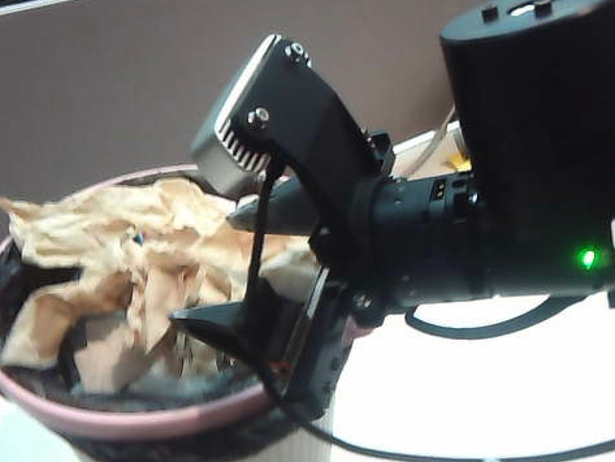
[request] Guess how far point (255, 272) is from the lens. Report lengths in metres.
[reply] I'd say 0.299 metres.
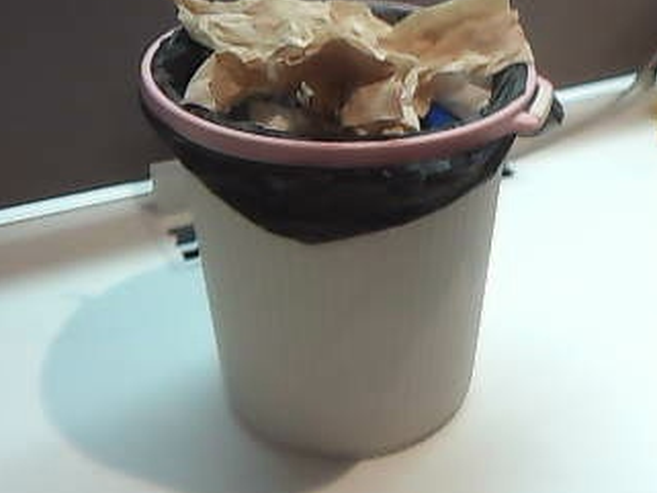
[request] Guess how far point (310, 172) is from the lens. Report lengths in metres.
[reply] I'd say 0.510 metres.
